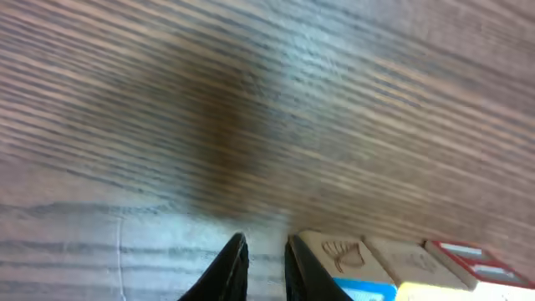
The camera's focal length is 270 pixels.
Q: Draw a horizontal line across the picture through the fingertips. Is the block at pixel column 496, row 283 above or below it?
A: below
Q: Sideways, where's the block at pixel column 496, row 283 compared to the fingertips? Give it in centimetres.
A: 8.3cm right
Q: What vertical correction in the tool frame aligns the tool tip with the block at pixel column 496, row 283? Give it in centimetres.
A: 1.2cm down
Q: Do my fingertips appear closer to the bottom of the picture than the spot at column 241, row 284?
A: no
